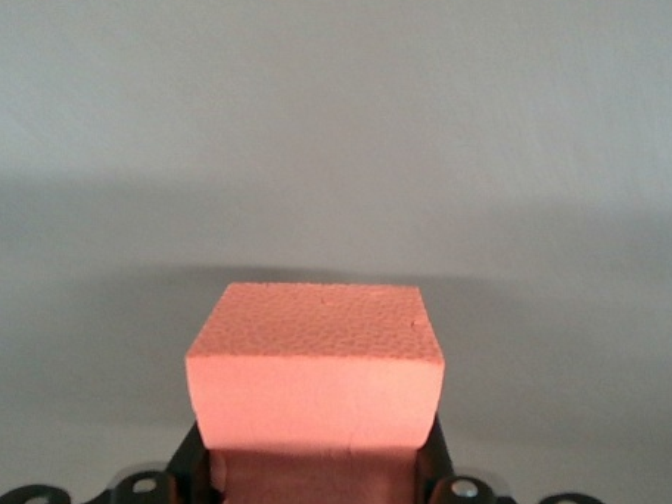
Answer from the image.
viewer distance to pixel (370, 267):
0.250 metres
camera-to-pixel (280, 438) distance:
0.133 metres
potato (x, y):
No potato in view
